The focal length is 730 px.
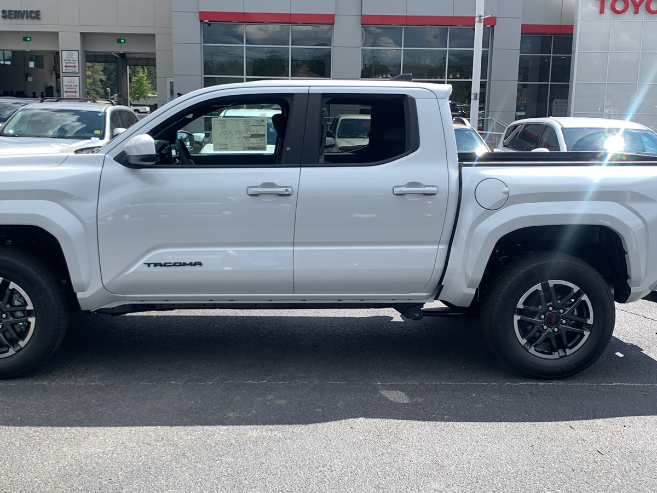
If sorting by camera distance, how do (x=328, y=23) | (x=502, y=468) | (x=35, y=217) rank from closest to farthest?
(x=502, y=468)
(x=35, y=217)
(x=328, y=23)

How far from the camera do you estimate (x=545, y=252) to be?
5.10 metres

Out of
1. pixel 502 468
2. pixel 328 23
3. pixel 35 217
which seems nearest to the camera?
pixel 502 468

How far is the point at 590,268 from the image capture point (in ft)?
16.4

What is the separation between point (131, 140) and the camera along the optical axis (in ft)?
14.9

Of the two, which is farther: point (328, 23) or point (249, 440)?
point (328, 23)

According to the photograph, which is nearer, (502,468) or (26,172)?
(502,468)

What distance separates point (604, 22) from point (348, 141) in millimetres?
24773

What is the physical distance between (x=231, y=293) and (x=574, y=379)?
2.47 meters

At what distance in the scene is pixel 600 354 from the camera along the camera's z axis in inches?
200

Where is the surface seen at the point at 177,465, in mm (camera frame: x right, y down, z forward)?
(-782, 1137, 3757)

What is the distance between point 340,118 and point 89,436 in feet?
9.63

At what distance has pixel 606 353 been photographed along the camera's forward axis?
19.0 feet

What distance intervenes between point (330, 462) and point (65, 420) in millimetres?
1606

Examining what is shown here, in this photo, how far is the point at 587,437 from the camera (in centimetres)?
424

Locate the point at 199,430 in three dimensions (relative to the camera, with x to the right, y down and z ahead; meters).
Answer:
(-0.74, 1.06, 4.17)

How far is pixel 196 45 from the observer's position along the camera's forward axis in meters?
26.9

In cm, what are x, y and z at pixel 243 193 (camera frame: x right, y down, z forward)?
(-55, -35, 472)

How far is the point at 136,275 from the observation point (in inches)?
187

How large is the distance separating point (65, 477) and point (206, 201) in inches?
74.6

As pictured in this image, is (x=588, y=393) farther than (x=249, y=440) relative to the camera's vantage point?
Yes

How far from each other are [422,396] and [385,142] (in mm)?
1790

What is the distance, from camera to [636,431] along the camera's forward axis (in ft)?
14.3
